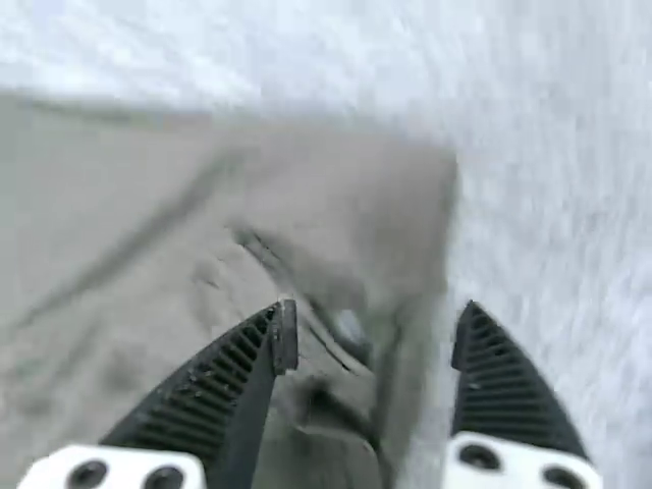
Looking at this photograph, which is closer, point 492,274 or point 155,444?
point 155,444

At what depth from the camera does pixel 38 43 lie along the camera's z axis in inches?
6.98

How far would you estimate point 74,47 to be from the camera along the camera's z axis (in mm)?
177

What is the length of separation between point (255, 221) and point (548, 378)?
0.513ft

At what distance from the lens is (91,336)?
0.664 ft

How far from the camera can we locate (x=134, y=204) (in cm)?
19.3

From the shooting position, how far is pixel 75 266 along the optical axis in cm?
19.6

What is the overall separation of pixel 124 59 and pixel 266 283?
0.342ft

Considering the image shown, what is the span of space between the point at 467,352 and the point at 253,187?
0.120 meters

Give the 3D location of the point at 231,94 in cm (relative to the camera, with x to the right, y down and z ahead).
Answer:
(-3.3, -5.8, 18.5)

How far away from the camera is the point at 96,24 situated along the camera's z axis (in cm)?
17.5

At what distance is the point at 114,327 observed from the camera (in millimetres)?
202

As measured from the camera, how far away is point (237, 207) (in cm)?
19.7

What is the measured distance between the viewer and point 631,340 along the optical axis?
8.67 inches

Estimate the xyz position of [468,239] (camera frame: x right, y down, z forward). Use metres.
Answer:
(0.065, 0.000, 0.198)

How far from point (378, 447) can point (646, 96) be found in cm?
18.9

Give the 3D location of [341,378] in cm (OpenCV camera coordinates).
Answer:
(1.2, 6.2, 20.7)

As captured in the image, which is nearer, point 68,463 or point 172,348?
point 68,463

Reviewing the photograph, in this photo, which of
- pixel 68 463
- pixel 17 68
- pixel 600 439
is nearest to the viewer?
pixel 68 463

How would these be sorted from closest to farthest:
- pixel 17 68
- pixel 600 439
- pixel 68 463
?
pixel 68 463, pixel 17 68, pixel 600 439

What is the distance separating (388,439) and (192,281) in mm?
115

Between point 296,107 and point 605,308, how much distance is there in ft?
0.548
